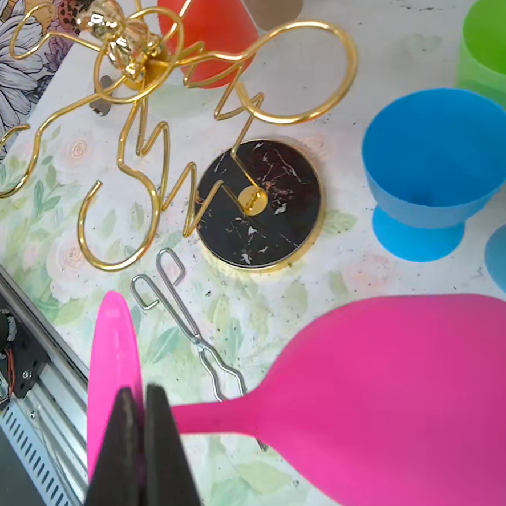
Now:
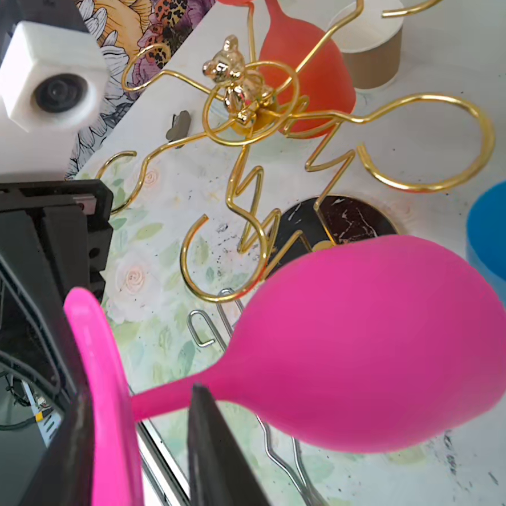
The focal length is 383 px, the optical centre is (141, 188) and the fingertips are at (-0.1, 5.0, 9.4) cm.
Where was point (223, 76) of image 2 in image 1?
[101, 28]
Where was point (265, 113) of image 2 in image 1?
[155, 64]
